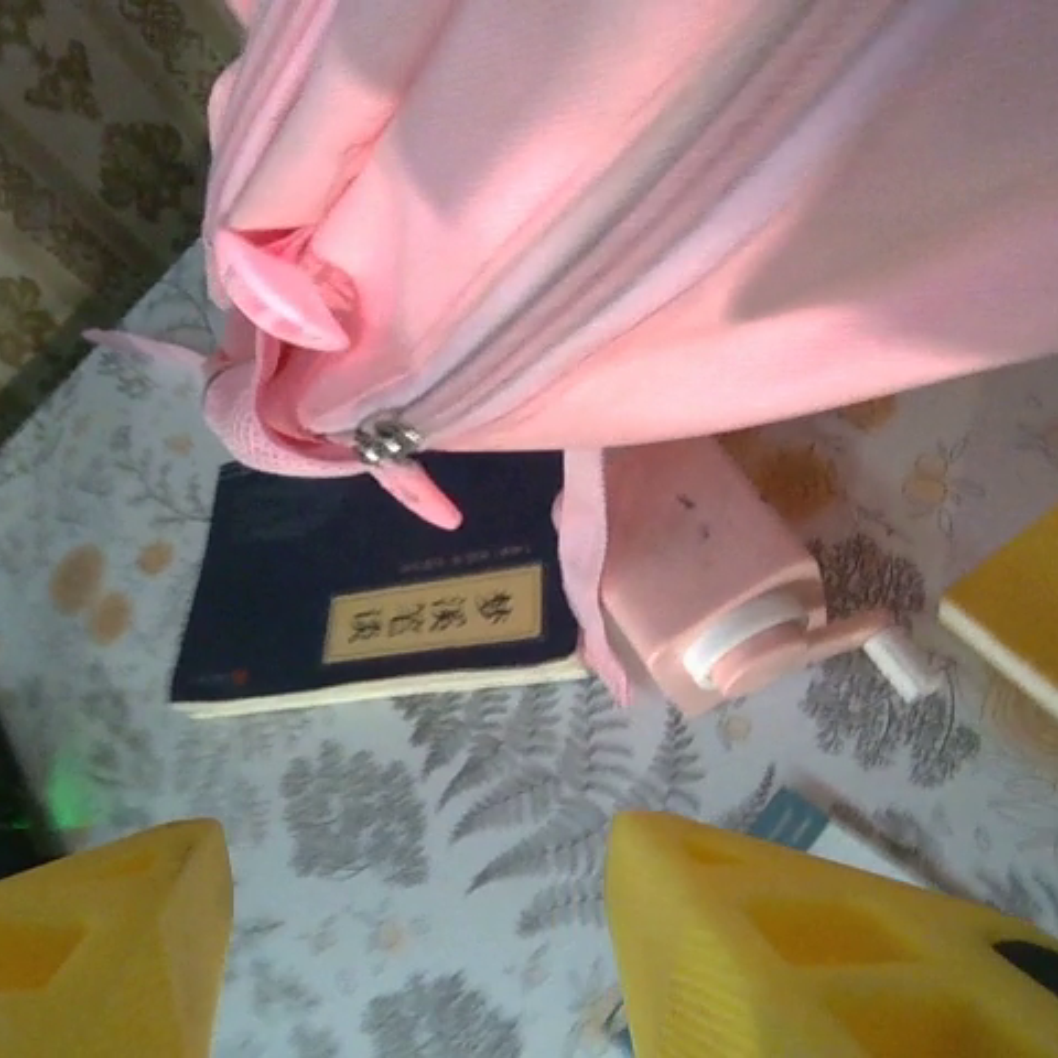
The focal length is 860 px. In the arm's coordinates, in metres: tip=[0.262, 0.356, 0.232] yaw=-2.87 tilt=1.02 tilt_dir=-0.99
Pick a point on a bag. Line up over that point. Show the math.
Bag: pixel (666, 199)
Where the gripper would land: (731, 946)
Error right in the picture ~ 0.040 m, ignoring height (the point only appears left of the landing spot because of the viewpoint)
Error up in the picture ~ 0.080 m
Picture right, in the arm's axes = (cos(yaw), sin(yaw)) = (cos(-2.87), sin(-2.87)) = (-0.963, -0.268)
Picture up, in the arm's axes = (-sin(yaw), cos(yaw)) = (0.268, -0.963)
Move = error right * picture right + error up * picture up = 0.040 * (-0.963, -0.268) + 0.080 * (0.268, -0.963) = (-0.017, -0.088) m
New position = tip + move = (0.262, 0.356) + (-0.017, -0.088) = (0.245, 0.268) m
Length of the move = sqrt((-0.017)**2 + (-0.088)**2) = 0.090 m
Lined up to begin with (within 0.02 m)? 0.090 >= 0.02, so no
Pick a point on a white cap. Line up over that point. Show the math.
White cap: pixel (748, 633)
Where the gripper would land: (731, 946)
Error right in the picture ~ 0.029 m
Error up in the picture ~ 0.070 m
Picture right, in the arm's axes = (cos(yaw), sin(yaw)) = (cos(-2.87), sin(-2.87)) = (-0.963, -0.268)
Picture up, in the arm's axes = (-sin(yaw), cos(yaw)) = (0.268, -0.963)
Move = error right * picture right + error up * picture up = 0.029 * (-0.963, -0.268) + 0.070 * (0.268, -0.963) = (-0.009, -0.075) m
New position = tip + move = (0.262, 0.356) + (-0.009, -0.075) = (0.253, 0.281) m
Length of the move = sqrt((-0.009)**2 + (-0.075)**2) = 0.076 m
Lined up to begin with (within 0.02 m)? 0.076 >= 0.02, so no
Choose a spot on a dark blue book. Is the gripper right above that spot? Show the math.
Dark blue book: pixel (380, 605)
Where the gripper would land: (731, 946)
Error right in the picture ~ -0.113 m
Error up in the picture ~ 0.131 m
Picture right, in the arm's axes = (cos(yaw), sin(yaw)) = (cos(-2.87), sin(-2.87)) = (-0.963, -0.268)
Picture up, in the arm's axes = (-sin(yaw), cos(yaw)) = (0.268, -0.963)
Move = error right * picture right + error up * picture up = -0.113 * (-0.963, -0.268) + 0.131 * (0.268, -0.963) = (0.144, -0.096) m
New position = tip + move = (0.262, 0.356) + (0.144, -0.096) = (0.406, 0.260) m
Length of the move = sqrt(0.144**2 + (-0.096)**2) = 0.173 m
Lined up (within 0.02 m)? 0.173 >= 0.02, so no
